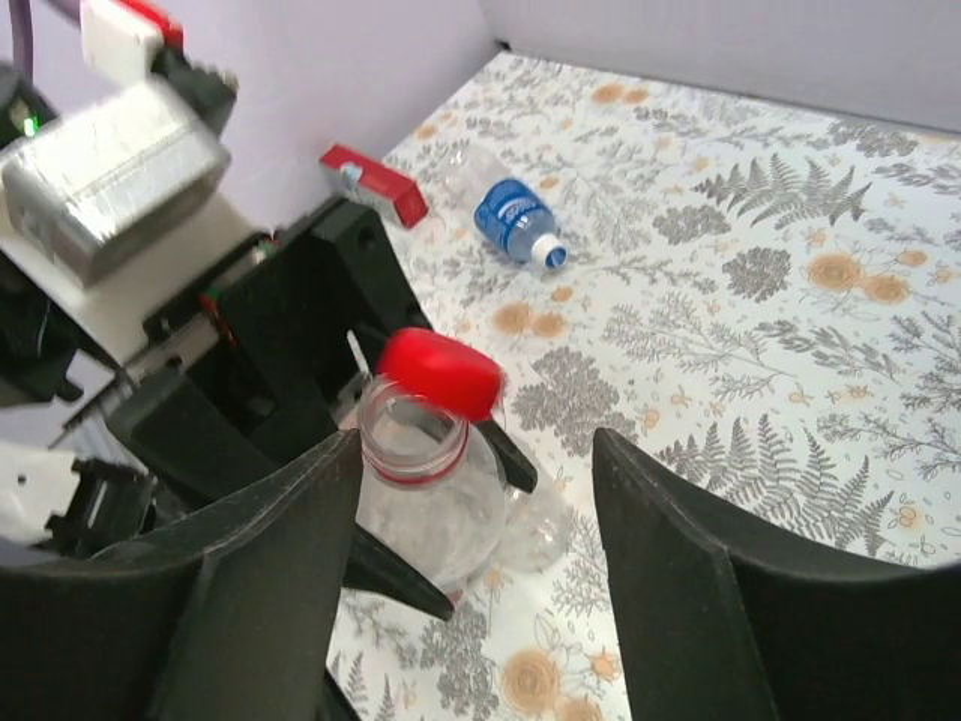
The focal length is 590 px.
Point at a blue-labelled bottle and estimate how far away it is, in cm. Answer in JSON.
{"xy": [505, 209], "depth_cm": 59.8}
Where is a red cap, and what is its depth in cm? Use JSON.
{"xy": [439, 368], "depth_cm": 14.9}
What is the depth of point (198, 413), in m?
0.162
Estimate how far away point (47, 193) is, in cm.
12.0
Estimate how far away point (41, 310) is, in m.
0.238
